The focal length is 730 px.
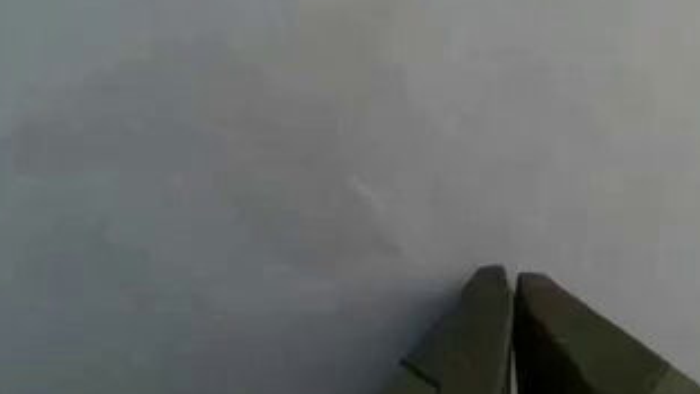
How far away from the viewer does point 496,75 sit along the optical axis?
10.2 centimetres

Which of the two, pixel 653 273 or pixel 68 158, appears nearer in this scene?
pixel 68 158

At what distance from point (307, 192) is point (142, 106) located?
0.072 ft

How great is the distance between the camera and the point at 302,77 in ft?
0.312

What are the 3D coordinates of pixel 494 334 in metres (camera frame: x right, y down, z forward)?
(0.016, 0.015, 0.080)

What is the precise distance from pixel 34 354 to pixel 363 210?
0.041 m

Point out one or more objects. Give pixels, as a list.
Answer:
- blue paper (467, 43)

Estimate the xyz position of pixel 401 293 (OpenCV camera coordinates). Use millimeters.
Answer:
(7, 13, 96)

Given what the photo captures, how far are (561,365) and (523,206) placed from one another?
32 mm

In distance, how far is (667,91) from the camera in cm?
11.2

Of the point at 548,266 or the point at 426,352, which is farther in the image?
the point at 548,266

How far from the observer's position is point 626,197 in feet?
0.355

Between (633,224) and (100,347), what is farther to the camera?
(633,224)

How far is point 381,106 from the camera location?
0.097 metres

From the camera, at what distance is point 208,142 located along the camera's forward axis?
0.091m

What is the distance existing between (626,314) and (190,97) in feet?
0.229

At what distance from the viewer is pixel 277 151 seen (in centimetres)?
9.4

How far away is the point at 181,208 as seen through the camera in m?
0.090
